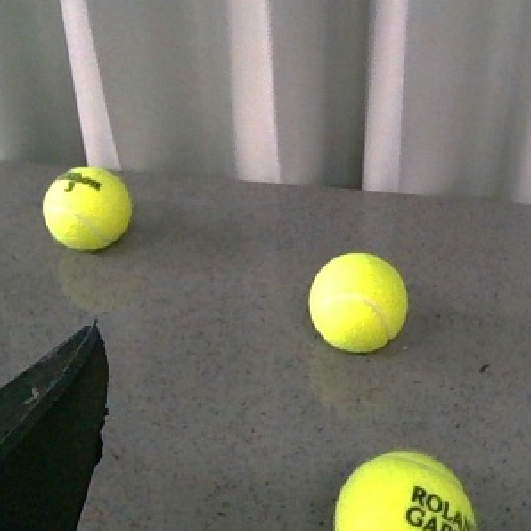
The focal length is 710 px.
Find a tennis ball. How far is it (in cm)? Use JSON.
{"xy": [401, 517], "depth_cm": 30.9}
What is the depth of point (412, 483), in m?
0.321
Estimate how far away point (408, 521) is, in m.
0.309
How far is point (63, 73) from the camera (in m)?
0.702
